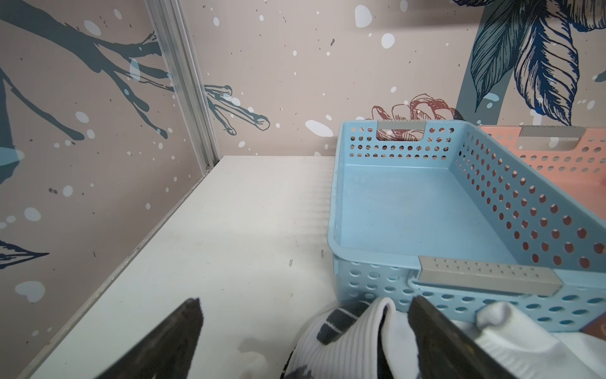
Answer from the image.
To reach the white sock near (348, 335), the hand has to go right.
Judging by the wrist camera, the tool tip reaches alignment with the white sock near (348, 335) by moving down.
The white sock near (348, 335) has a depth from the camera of 143 mm.
